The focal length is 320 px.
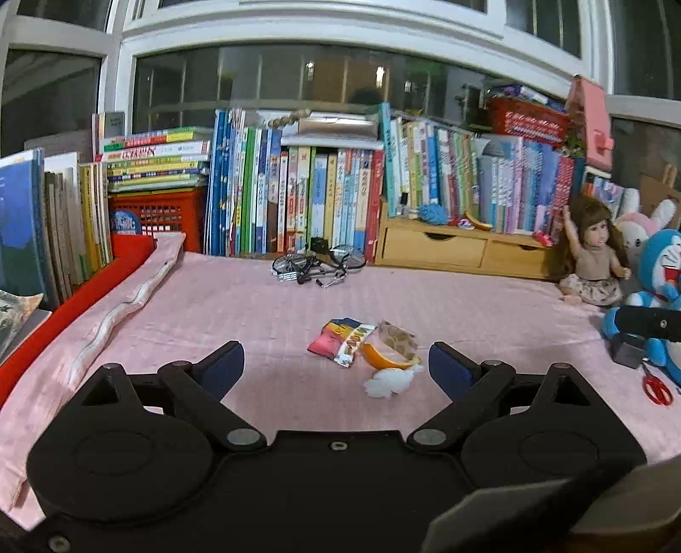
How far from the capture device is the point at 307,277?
21.52 inches

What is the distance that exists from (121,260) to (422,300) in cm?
52.5

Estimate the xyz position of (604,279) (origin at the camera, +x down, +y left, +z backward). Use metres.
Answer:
(0.025, -0.610, -0.539)

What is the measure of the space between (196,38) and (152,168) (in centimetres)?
41.2

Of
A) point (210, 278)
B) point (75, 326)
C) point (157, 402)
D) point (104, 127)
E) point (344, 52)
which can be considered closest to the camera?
point (157, 402)

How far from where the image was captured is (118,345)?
1.074 ft

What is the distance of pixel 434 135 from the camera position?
24.69 inches

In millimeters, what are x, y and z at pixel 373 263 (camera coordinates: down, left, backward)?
(-9, -73, -667)

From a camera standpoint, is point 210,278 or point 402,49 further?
point 402,49

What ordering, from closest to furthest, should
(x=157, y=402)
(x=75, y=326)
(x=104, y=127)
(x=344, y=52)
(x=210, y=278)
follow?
(x=157, y=402)
(x=75, y=326)
(x=210, y=278)
(x=104, y=127)
(x=344, y=52)

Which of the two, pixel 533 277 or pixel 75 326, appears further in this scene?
pixel 533 277

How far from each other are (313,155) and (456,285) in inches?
14.97

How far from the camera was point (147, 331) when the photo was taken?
0.365 meters

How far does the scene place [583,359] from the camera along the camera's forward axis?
0.379 m

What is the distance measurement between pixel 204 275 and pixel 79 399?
500mm

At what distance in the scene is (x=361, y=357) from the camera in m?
0.375

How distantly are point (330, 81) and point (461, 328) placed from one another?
0.717 meters

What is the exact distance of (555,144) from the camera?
0.607 m

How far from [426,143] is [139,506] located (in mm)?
710

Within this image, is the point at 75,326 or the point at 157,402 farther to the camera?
the point at 75,326

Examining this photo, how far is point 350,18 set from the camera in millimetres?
606

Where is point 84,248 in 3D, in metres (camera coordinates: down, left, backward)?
(-0.038, 0.479, -0.458)

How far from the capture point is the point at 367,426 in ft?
0.921
